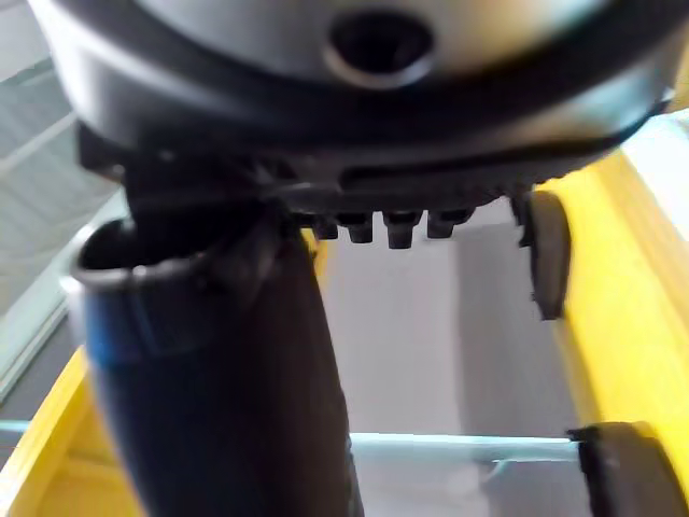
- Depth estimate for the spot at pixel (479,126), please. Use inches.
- Approximately 2.2 in
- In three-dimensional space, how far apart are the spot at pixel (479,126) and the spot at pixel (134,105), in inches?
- Approximately 2.2 in
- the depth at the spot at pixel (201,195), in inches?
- Approximately 2.2 in
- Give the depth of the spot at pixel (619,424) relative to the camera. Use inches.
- Approximately 3.6 in
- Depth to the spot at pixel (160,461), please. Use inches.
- Approximately 2.3 in
